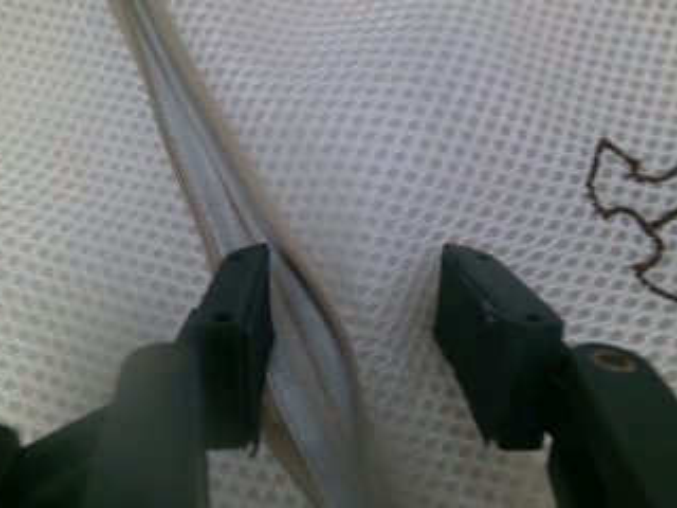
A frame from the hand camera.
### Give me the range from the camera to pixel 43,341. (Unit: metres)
0.092 metres.

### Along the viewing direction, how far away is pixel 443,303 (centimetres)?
8.9 centimetres.

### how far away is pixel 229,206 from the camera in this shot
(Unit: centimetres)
9.8 centimetres.

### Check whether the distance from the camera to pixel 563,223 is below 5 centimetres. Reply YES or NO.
NO.

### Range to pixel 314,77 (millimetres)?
105 millimetres.

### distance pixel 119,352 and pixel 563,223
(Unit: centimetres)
9.5 centimetres.

